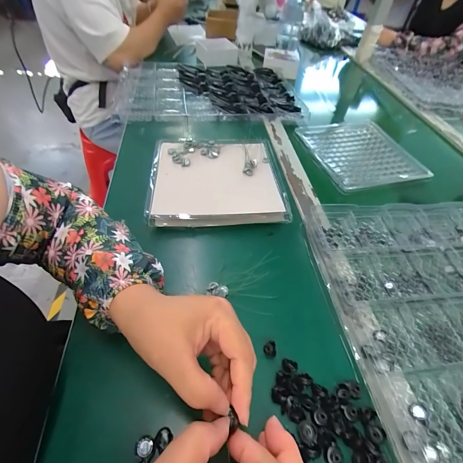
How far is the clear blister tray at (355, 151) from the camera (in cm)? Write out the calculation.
Edge pixels: (295, 129), (432, 176)
Physical span ≈ 31.2 cm
Span in pixels = √((432 - 295)² + (176 - 129)²) = 145 px
Focal length ≈ 260 px
Distance = focal length · physical span / span in pixels = 260 · 31.2 / 145 = 55.9 cm
